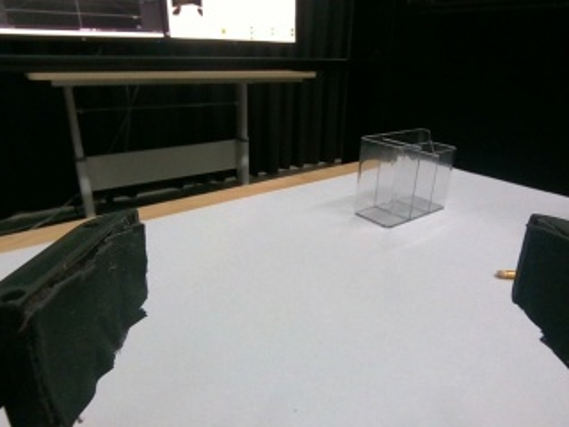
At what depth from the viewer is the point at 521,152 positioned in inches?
39.18

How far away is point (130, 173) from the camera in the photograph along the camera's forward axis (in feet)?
5.729

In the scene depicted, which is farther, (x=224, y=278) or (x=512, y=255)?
(x=512, y=255)

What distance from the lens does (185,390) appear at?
0.787 feet

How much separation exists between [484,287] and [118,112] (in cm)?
211.8

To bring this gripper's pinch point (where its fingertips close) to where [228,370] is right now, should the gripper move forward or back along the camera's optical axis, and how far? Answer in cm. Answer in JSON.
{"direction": "forward", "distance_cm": 14.2}

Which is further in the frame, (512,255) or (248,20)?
(248,20)

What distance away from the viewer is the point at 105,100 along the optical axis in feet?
6.662

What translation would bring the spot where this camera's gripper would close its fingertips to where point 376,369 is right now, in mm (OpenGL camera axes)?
(50, -98, -146)

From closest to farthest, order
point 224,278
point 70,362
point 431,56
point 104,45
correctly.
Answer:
point 70,362, point 224,278, point 431,56, point 104,45

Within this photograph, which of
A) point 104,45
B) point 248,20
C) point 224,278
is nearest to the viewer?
point 224,278

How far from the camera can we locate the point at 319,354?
0.270m

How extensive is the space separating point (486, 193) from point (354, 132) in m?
1.063

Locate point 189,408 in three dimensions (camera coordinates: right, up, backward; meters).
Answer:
(-0.056, -0.115, -0.227)

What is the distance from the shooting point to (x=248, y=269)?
1.234 ft

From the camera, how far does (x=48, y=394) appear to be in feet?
0.189

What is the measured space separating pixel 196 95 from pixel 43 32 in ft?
2.575

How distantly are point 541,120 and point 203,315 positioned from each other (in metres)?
1.000

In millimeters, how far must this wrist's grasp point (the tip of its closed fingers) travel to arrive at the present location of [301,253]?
297

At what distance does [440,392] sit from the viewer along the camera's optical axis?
0.242 metres

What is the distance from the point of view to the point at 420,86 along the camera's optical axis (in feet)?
4.123

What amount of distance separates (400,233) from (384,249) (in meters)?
0.052

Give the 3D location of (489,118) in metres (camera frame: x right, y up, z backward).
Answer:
(0.573, 0.265, -1.059)

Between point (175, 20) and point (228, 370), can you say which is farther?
point (175, 20)

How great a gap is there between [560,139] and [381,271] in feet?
2.682

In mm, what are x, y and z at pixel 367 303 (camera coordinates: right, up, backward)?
(71, -77, -329)

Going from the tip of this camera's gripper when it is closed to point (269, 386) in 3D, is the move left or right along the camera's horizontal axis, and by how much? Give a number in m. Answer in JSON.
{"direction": "left", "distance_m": 0.022}
